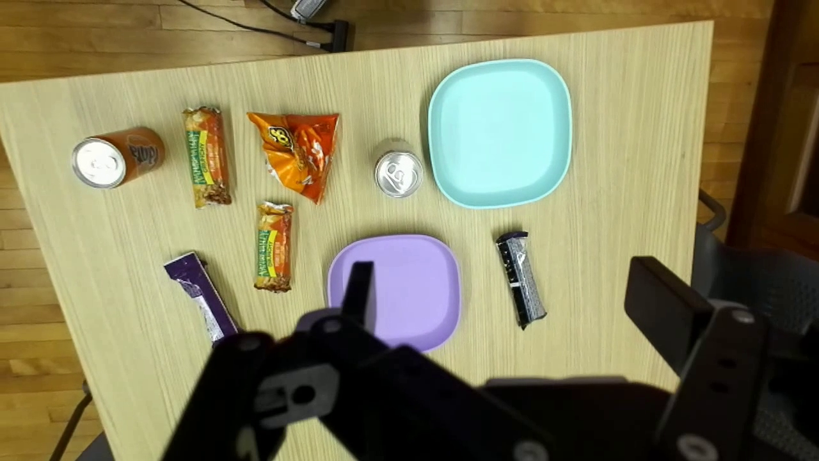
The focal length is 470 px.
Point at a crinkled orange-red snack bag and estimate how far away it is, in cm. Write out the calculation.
Location: (297, 154)
Opposite edges: (291, 189), (292, 114)
Apparent size = √((292 - 291)² + (189 - 114)²) = 75 px
Actual size ≈ 9.1 cm
Distance from the camera = focal length · actual size / apparent size = 470 · 9.1 / 75 = 57.0 cm
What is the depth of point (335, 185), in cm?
63.0
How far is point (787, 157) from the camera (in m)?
1.298
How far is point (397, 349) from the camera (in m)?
0.099
